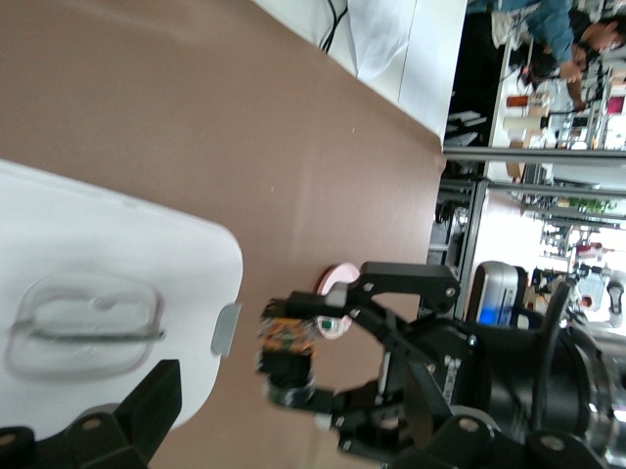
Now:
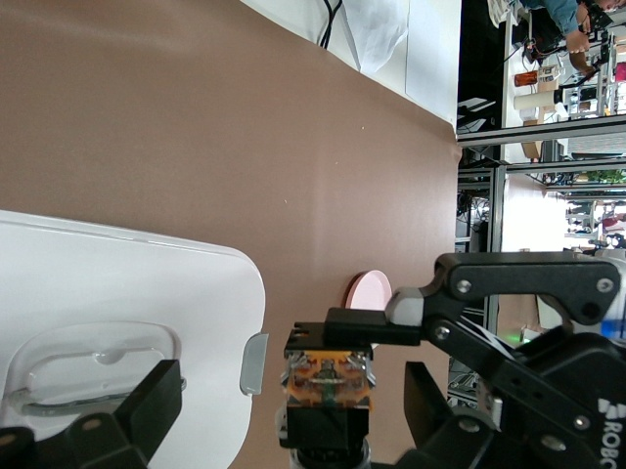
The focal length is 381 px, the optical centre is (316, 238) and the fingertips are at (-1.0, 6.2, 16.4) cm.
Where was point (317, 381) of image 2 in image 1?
[279, 337]
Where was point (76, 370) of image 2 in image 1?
[75, 311]
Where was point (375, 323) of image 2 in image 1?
[316, 304]
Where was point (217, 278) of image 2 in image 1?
[202, 250]
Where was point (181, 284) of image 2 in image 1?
[169, 251]
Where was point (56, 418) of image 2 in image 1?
[55, 347]
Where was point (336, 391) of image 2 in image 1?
[291, 343]
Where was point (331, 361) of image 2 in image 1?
[288, 324]
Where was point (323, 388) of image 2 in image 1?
[283, 341]
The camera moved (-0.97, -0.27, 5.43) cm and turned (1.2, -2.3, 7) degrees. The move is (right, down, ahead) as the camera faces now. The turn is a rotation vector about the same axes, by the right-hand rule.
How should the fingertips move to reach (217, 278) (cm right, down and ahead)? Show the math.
Match in image 1: (202, 250)
Lens distortion: small
Without the rotation = (202, 250) rotated by (-1.2, 2.3, -7) degrees = (221, 271)
Disparity in y = 271 - 278 = -7 px, too small to triangulate
Depth: about 36.1 cm
Right of the camera = (x - centre x) * depth / focal length = (217 - 316) * 36.1 / 381 = -9.4 cm
Down from the camera = (y - centre y) * depth / focal length = (278 - 238) * 36.1 / 381 = 3.8 cm
From the fingertips = (right, down, depth) - fingertips = (-9.4, 3.8, 36.1) - (-1.0, 6.2, 16.4) = (-8.4, -2.4, 19.7) cm
Would closing now pinch that exact spot? no
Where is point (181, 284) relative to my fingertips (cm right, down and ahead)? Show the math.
Match in image 1: (169, 251)
Lens distortion: small
Without the rotation = (169, 251) rotated by (-1.2, 2.3, -7) degrees = (189, 275)
Disparity in y = 275 - 284 = -9 px, too small to triangulate
Depth: about 33.2 cm
Right of the camera = (x - centre x) * depth / focal length = (181 - 316) * 33.2 / 381 = -11.8 cm
Down from the camera = (y - centre y) * depth / focal length = (284 - 238) * 33.2 / 381 = 4.0 cm
From the fingertips = (right, down, depth) - fingertips = (-11.8, 4.0, 33.2) - (-1.0, 6.2, 16.4) = (-10.8, -2.2, 16.8) cm
Would closing now pinch that exact spot? no
